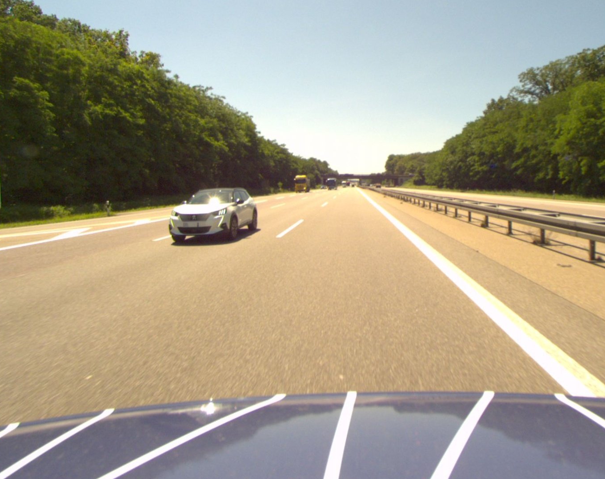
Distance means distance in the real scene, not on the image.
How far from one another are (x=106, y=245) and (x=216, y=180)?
52.2 m

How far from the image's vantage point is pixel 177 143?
48715 millimetres

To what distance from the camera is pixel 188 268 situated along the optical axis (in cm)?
900

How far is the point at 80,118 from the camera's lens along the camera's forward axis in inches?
1383

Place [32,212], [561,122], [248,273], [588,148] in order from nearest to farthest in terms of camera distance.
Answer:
[248,273]
[32,212]
[588,148]
[561,122]

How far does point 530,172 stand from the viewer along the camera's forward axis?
206 ft

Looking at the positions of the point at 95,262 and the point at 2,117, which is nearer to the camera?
the point at 95,262

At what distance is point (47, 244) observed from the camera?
46.8 ft

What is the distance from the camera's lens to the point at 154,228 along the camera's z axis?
60.3ft

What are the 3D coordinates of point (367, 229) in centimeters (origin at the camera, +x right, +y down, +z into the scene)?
(243, -41, 1433)

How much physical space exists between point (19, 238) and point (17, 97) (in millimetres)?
17896

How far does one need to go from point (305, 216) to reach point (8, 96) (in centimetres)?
2242

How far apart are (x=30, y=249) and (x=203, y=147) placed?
163 feet

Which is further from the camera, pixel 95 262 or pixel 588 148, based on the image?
pixel 588 148

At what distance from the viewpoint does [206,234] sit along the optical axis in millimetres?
11701

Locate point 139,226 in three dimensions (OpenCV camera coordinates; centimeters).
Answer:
(-724, -73, 1967)

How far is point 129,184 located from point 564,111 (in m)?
55.0

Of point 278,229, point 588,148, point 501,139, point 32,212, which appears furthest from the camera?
point 501,139

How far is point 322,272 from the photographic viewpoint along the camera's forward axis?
7.78 metres

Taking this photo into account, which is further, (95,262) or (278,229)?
(278,229)

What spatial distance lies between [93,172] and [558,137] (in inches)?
2211

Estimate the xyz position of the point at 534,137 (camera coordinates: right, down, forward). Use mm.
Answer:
(33473, -14494, 52958)

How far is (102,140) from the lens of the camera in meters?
38.4
